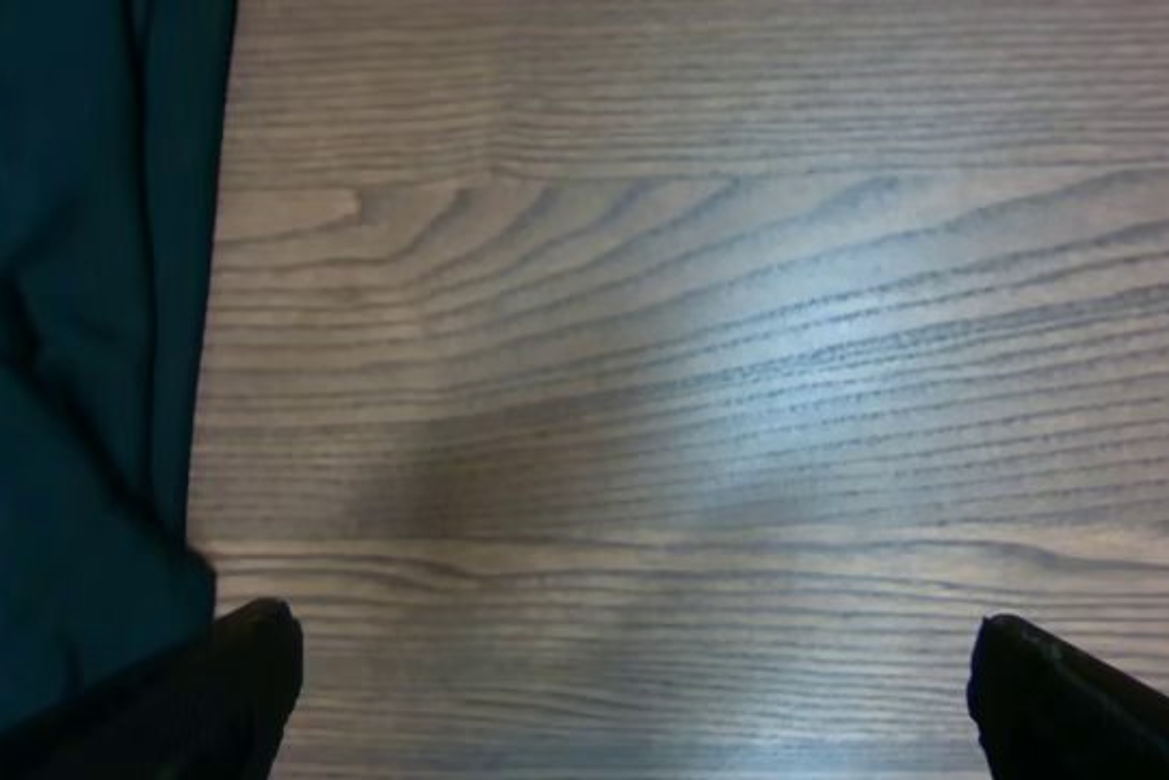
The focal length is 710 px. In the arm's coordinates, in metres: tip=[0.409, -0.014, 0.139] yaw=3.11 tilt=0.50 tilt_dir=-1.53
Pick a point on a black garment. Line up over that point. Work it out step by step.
Black garment: pixel (83, 76)
Going straight down, the gripper lands at: (653, 509)
Offset right in the image ≈ -0.195 m
Offset up in the image ≈ 0.144 m
Image right, in the arm's axes = (cos(yaw), sin(yaw)) = (cos(3.11), sin(3.11)) = (-1.000, 0.032)
Image up, in the arm's axes = (-sin(yaw), cos(yaw)) = (-0.032, -1.000)
Move = offset right × image right + offset up × image up = -0.195 × (-1.000, 0.032) + 0.144 × (-0.032, -1.000) = (0.190, -0.150) m
Goal = tip + move = (0.409, -0.014) + (0.190, -0.150) = (0.599, -0.164) m
Length of the move = √(0.190² + (-0.150)²) = 0.242 m
Lined up before moving (within 0.02 m)? 0.242 ≥ 0.02, so no
